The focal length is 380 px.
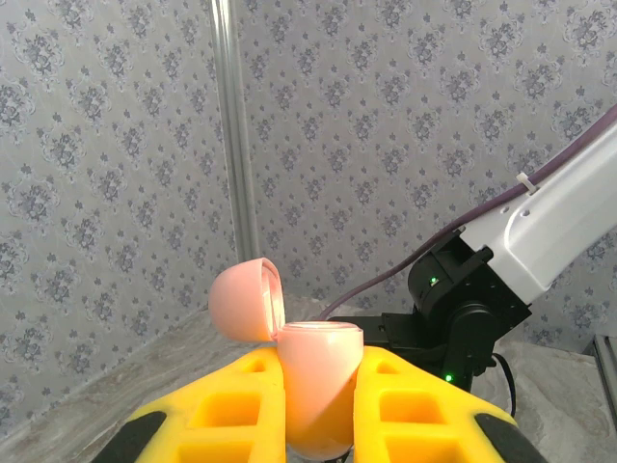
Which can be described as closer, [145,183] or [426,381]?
[426,381]

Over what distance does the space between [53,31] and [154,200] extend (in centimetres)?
29.5

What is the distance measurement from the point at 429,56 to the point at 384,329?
53.1 centimetres

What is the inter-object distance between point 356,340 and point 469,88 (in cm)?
66.6

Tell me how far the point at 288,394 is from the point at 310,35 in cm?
77.5

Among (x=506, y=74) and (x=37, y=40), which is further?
(x=506, y=74)

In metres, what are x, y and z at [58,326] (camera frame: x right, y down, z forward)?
(-0.389, 0.144, 0.571)

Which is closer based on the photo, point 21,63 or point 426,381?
point 426,381

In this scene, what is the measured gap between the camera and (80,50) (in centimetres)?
56.4

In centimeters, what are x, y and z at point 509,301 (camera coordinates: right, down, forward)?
(13.9, 4.9, 26.5)

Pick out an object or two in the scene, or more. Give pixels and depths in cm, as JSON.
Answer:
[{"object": "pink charging case", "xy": [318, 381], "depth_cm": 7.8}]

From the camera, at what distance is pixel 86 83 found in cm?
57.7

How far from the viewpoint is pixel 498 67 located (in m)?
0.610

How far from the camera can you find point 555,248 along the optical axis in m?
0.259

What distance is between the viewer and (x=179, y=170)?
2.480 feet

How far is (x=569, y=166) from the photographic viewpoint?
25.6cm

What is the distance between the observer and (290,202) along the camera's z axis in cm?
86.8

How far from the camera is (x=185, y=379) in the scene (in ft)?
1.940
